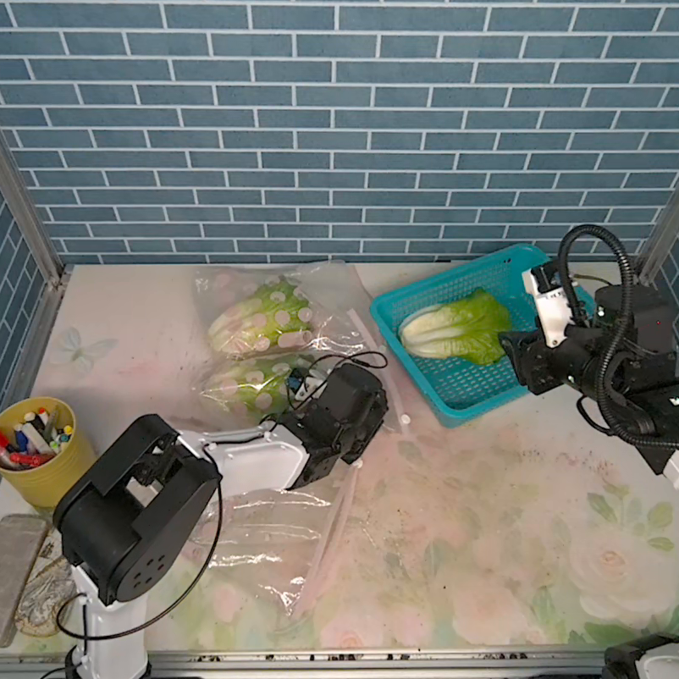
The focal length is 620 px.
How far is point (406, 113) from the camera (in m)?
1.01
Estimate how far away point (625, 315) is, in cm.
57.6
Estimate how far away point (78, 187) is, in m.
1.13
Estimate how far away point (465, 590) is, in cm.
85.1
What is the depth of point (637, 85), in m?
0.98
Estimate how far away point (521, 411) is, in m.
1.04
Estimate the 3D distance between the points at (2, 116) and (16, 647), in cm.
79.2
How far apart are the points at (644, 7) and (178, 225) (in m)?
0.84
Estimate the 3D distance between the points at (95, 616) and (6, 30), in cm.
81.9
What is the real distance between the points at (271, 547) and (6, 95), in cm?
81.1
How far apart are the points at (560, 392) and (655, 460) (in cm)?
51.5
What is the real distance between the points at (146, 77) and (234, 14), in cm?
17.8
